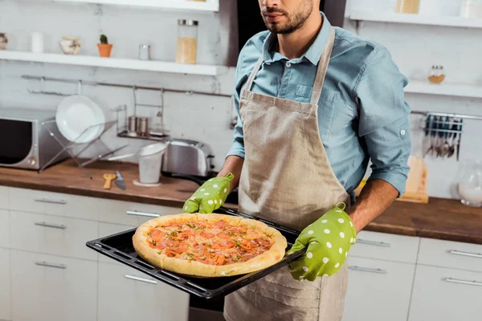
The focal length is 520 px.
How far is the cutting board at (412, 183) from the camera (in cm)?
263.5
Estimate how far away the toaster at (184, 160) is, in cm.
271.1
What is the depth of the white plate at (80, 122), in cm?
284.8
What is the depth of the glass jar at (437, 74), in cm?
253.9
